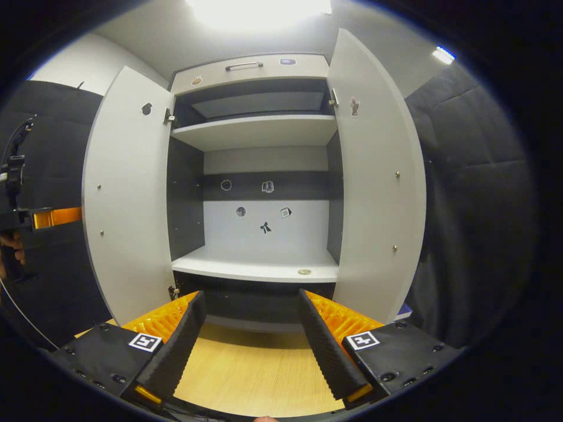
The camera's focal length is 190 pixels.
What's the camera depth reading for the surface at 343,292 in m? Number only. 0.369
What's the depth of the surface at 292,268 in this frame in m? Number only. 0.516
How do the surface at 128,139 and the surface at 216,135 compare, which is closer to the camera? surface at 128,139
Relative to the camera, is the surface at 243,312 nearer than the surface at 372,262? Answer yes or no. no
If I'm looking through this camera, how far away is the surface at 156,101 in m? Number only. 0.344
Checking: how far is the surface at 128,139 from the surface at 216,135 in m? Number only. 0.262
